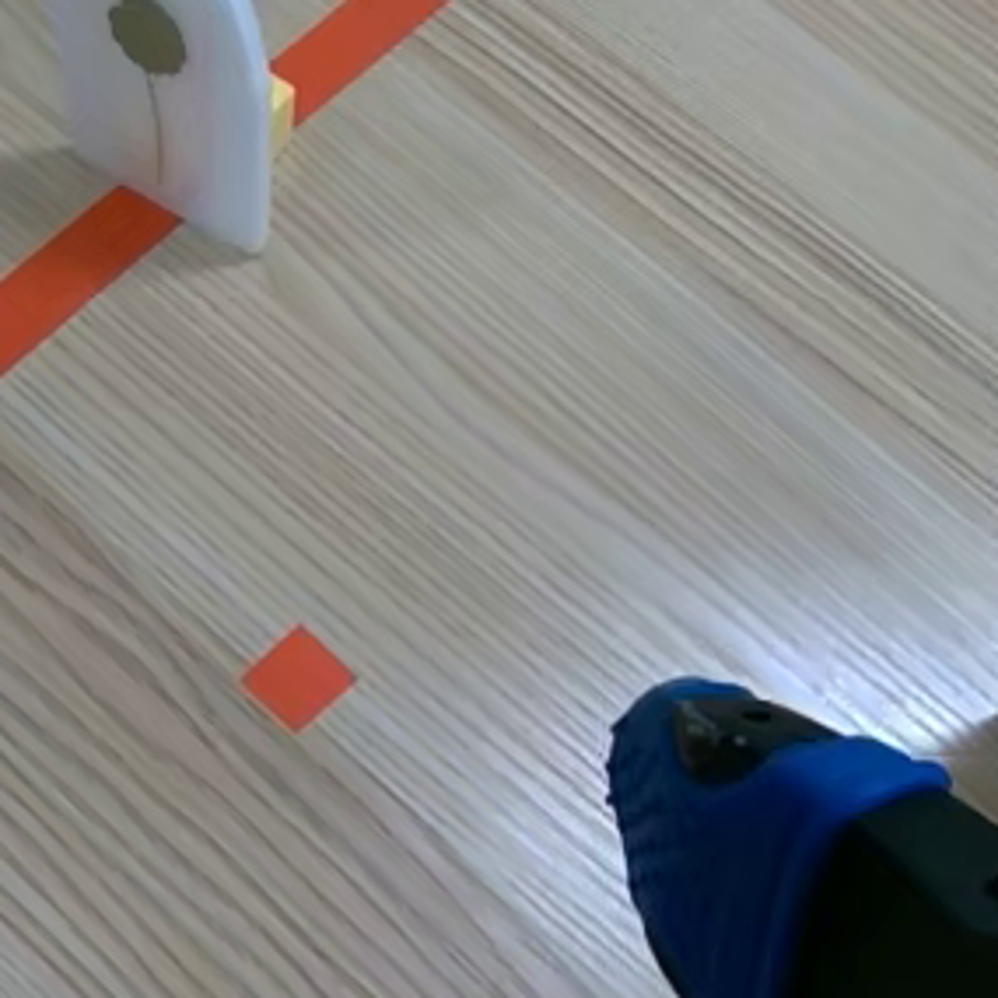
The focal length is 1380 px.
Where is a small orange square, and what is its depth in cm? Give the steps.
Position in the image: (295, 681)
Edge pixels: (269, 651), (329, 710)
Apparent size = √((329 − 269)² + (710 − 651)²) = 84 px
Real size ≈ 2.0 cm
Distance = focal length × real size ÷ apparent size = 1380 × 2.0 ÷ 84 = 32.9 cm
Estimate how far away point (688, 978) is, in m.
0.117
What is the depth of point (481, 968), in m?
0.306
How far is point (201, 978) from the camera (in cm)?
30.1
